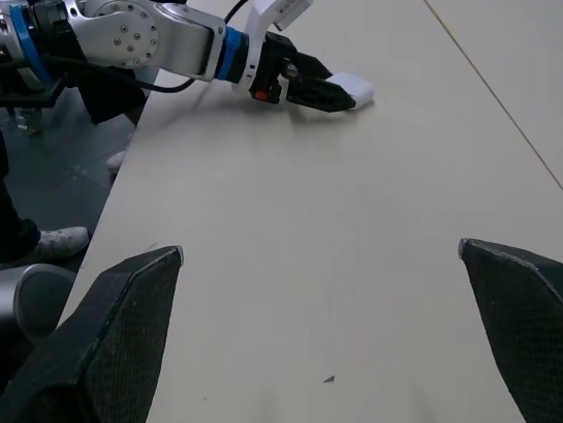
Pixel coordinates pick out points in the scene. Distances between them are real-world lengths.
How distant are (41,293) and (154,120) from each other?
212 mm

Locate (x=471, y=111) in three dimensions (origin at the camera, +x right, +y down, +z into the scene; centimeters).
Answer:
(21.2, -11.2, 44.2)

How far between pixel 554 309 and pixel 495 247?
0.087 ft

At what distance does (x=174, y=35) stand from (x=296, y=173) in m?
0.16

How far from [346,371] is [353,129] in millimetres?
248

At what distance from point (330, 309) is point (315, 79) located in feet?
0.78

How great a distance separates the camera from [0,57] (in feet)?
1.06

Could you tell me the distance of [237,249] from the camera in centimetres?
29.8

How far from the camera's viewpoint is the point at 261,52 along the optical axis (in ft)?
1.27

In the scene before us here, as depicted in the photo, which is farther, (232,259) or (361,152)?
(361,152)

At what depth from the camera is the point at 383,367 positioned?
0.24 m

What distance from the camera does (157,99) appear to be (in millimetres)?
434

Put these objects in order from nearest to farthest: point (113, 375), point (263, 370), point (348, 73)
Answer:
point (113, 375) → point (263, 370) → point (348, 73)

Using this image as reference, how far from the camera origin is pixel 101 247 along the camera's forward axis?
0.29 metres

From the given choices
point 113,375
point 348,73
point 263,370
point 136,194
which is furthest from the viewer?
point 348,73

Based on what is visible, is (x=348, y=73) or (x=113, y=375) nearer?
(x=113, y=375)

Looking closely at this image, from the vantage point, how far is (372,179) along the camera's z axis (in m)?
0.36

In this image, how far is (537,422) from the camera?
72 millimetres

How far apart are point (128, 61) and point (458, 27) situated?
49.2 centimetres

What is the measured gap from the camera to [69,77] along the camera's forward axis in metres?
0.35

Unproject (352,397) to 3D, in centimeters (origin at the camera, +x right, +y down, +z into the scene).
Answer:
(4.1, 10.7, 22.9)

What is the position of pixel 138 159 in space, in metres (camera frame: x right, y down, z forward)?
(-0.128, -0.046, 0.363)

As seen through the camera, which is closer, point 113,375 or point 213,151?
point 113,375
